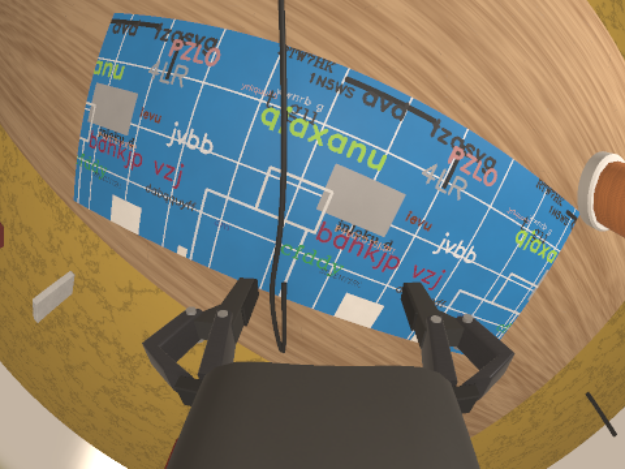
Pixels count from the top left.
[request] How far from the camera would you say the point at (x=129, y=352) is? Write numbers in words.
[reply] one thousand three hundred ten millimetres
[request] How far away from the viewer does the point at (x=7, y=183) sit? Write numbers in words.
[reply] one thousand one millimetres
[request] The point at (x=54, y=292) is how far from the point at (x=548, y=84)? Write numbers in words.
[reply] one thousand seven hundred sixty-one millimetres
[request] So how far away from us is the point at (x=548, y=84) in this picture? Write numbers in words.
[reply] one hundred seventy-nine millimetres
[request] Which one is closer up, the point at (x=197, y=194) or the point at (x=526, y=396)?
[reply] the point at (x=197, y=194)
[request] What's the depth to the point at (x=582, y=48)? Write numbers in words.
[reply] one hundred fifty-five millimetres
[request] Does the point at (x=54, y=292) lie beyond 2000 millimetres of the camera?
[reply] no
